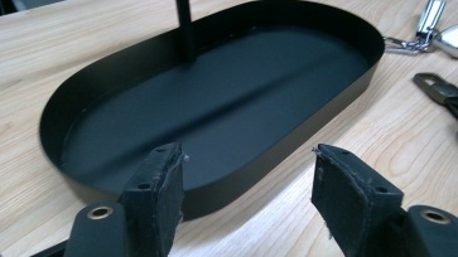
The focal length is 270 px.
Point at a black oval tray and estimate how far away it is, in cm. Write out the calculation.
Location: (220, 92)
Opposite edges: (63, 172), (383, 44)
Size in the image = sqrt((383 - 63)^2 + (172 - 44)^2) = 345 px
Actual size: about 27.2 cm
Depth = focal length * actual size / size in the image = 270 * 27.2 / 345 = 21.3 cm
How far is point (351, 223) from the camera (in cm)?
7.6
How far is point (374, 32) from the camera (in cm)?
24.7
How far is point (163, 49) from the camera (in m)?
0.245
